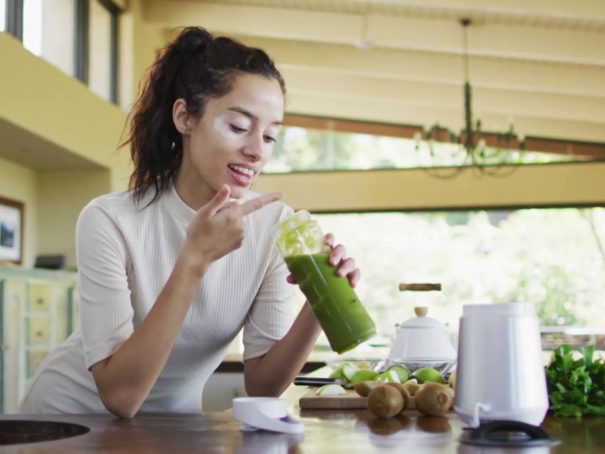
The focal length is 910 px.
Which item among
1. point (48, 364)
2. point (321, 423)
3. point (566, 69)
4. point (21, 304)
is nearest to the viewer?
point (321, 423)

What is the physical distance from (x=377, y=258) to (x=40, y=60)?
4.96 metres

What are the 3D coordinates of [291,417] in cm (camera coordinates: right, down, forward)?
(-2, 29, 139)

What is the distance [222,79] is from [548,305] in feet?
28.0

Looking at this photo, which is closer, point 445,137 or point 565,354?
point 565,354

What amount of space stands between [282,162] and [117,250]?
8.65 metres

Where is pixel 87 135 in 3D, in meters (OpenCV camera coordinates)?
(-1.59, -0.67, 6.66)

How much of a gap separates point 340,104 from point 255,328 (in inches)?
335

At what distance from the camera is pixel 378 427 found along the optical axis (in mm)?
1341

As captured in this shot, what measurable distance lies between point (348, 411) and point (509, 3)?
4.63 m

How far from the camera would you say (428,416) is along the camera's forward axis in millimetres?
1482

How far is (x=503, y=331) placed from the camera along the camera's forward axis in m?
1.24

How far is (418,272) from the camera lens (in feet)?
32.3

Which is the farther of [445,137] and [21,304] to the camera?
[445,137]

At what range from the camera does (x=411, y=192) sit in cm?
976

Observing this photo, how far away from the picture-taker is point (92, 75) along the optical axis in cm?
705

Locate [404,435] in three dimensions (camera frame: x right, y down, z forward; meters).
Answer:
(0.14, 0.28, 1.24)

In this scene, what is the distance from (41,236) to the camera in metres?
7.26

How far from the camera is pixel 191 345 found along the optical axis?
5.43ft

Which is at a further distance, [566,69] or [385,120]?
[385,120]

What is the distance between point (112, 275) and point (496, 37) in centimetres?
577

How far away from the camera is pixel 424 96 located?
345 inches

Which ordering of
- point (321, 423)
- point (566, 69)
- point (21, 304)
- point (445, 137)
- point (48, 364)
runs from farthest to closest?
1. point (445, 137)
2. point (566, 69)
3. point (21, 304)
4. point (48, 364)
5. point (321, 423)
